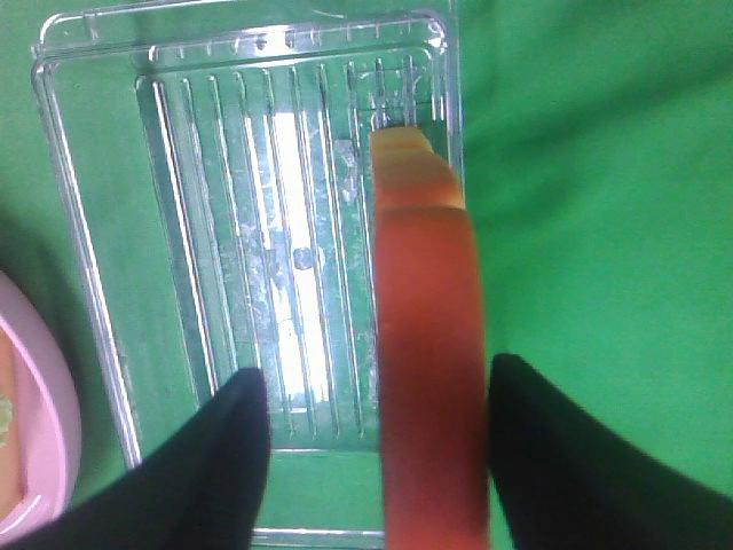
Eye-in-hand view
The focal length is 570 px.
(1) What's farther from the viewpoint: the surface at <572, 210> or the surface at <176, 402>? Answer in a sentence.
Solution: The surface at <176, 402> is deeper.
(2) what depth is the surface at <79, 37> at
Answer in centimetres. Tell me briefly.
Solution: Close to 23 cm.
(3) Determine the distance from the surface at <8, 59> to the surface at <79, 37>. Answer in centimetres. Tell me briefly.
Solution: 3 cm or so.
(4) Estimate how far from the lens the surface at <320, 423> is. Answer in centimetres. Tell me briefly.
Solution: Roughly 26 cm from the viewpoint.
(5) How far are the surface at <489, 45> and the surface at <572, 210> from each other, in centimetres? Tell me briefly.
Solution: approx 7 cm
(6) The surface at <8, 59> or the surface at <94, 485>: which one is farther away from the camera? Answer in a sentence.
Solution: The surface at <94, 485> is further away.
